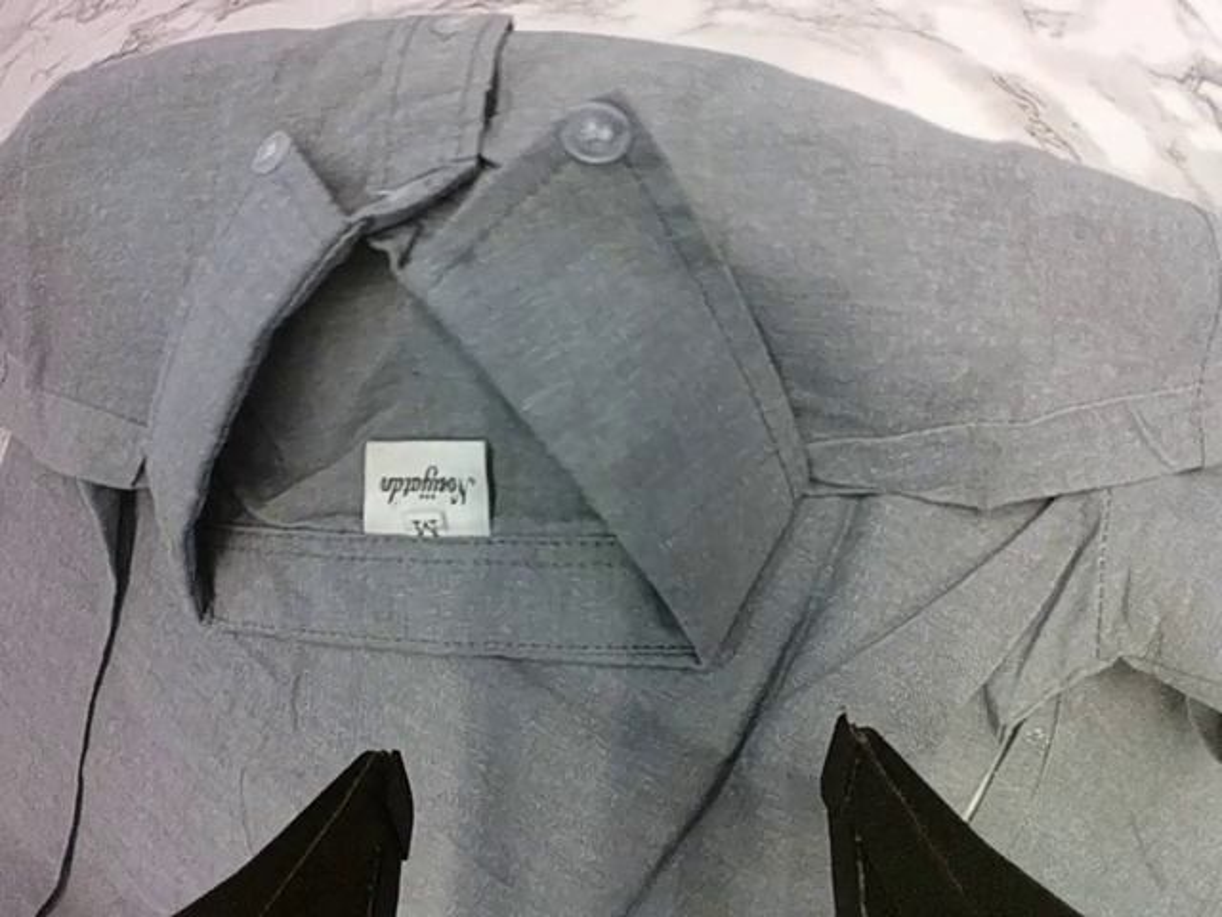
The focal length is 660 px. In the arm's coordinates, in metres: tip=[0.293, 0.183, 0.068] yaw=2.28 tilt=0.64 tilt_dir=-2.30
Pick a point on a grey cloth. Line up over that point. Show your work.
Grey cloth: at (837, 386)
Spot straight below the gripper: (625, 710)
Error right in the picture ≈ 0.049 m
Error up in the picture ≈ 0.073 m
Picture right, in the arm's axes = (cos(yaw), sin(yaw)) = (cos(2.28), sin(2.28)) = (-0.651, 0.759)
Picture up, in the arm's axes = (-sin(yaw), cos(yaw)) = (-0.759, -0.651)
Move = error right × picture right + error up × picture up = 0.049 × (-0.651, 0.759) + 0.073 × (-0.759, -0.651) = (-0.087, -0.010) m
Goal = tip + move = (0.293, 0.183) + (-0.087, -0.010) = (0.206, 0.173) m
Length of the move = √((-0.087)² + (-0.010)²) = 0.088 m
Lined up already (within 0.02 m)? 0.088 ≥ 0.02, so no
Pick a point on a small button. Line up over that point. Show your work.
Small button: at (596, 134)
Spot straight below the gripper: (625, 710)
Error right in the picture ≈ 0.002 m
Error up in the picture ≈ 0.108 m
Picture right, in the arm's axes = (cos(yaw), sin(yaw)) = (cos(2.28), sin(2.28)) = (-0.651, 0.759)
Picture up, in the arm's axes = (-sin(yaw), cos(yaw)) = (-0.759, -0.651)
Move = error right × picture right + error up × picture up = 0.002 × (-0.651, 0.759) + 0.108 × (-0.759, -0.651) = (-0.083, -0.069) m
Goal = tip + move = (0.293, 0.183) + (-0.083, -0.069) = (0.210, 0.114) m
Length of the move = √((-0.083)² + (-0.069)²) = 0.108 m
Lined up already (within 0.02 m)? 0.108 ≥ 0.02, so no
